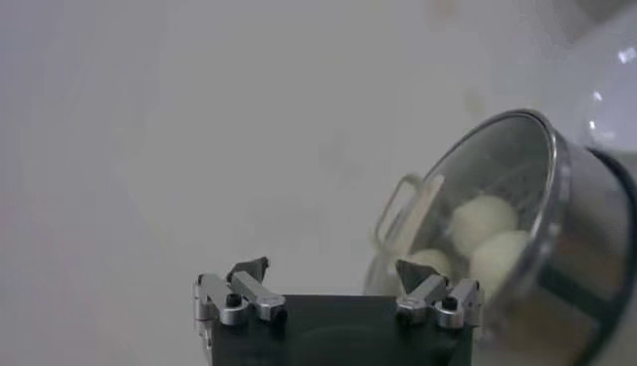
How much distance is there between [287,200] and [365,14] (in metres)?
0.421

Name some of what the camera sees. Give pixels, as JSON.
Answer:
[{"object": "covered steamer", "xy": [566, 229]}]

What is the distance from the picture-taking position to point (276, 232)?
2.089 ft

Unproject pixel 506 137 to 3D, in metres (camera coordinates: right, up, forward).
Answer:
(0.217, 0.054, 0.379)

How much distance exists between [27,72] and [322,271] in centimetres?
69.0

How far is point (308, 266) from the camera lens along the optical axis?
0.636m

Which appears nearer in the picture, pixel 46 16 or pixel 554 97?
pixel 46 16

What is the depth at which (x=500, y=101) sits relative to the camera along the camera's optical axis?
2.304ft

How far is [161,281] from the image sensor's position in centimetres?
61.2

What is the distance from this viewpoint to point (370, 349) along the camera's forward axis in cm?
13.3

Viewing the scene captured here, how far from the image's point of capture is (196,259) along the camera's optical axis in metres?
0.621

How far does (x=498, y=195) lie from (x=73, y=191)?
0.721 meters

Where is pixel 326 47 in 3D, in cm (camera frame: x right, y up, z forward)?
(1.4, 28.4, 67.7)

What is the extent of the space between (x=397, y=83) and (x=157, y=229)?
56.0 centimetres

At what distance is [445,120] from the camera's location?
686mm

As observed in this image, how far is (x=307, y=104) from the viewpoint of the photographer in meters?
0.665

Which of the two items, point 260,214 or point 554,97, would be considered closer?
point 260,214

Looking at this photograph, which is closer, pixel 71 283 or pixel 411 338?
pixel 411 338
